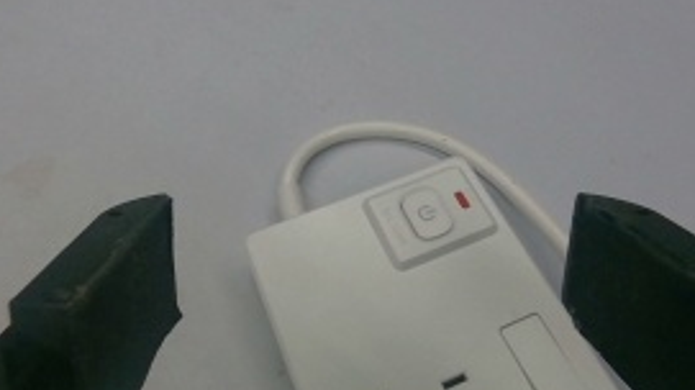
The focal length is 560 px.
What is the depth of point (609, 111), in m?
0.243
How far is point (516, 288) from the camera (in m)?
0.175
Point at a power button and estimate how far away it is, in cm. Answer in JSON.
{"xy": [421, 203], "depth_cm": 19.0}
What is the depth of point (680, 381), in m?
0.073
